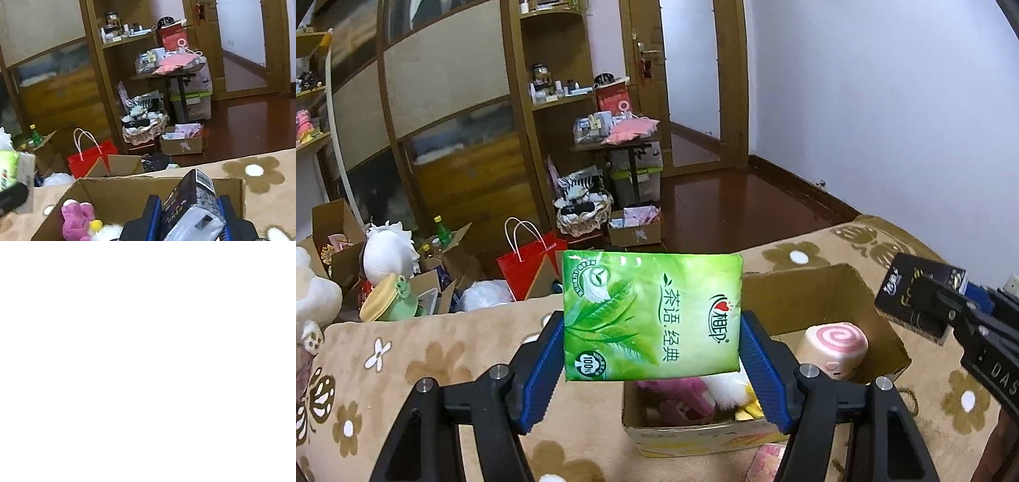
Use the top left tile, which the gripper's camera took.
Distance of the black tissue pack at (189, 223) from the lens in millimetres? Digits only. 81
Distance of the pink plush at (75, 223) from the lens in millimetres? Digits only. 266
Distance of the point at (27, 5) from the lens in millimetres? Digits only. 1166
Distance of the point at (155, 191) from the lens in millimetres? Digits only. 288
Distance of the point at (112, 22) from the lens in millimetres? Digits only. 1378
